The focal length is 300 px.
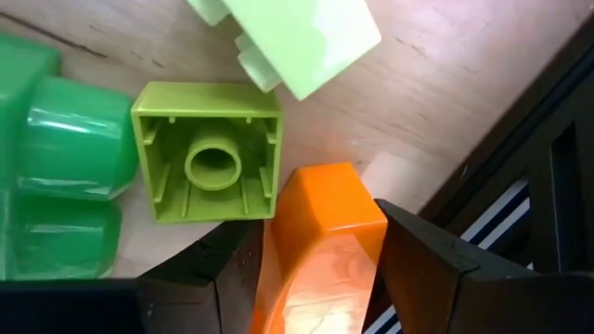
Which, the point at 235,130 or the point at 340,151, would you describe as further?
the point at 340,151

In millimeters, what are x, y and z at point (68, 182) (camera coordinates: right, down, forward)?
(-52, 4, 69)

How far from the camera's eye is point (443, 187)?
12.3cm

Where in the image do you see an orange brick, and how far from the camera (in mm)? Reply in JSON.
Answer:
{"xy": [319, 246], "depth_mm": 83}

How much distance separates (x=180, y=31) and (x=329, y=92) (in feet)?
0.148

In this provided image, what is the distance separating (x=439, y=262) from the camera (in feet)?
0.215

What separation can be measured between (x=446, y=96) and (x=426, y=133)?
1.4 centimetres

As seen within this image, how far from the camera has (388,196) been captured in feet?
0.398

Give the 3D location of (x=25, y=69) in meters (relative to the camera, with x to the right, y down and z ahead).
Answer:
(-0.058, -0.021, 0.064)

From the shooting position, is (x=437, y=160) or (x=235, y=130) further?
(x=437, y=160)

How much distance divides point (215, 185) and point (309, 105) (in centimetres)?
3.8

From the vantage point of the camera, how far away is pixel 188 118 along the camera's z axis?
8.1cm

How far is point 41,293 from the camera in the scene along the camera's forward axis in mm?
35

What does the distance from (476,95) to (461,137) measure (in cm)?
1.7

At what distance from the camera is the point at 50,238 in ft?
0.248

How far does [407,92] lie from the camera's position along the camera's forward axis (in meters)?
0.099

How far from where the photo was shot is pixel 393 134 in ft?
0.348

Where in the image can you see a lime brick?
[206, 152]
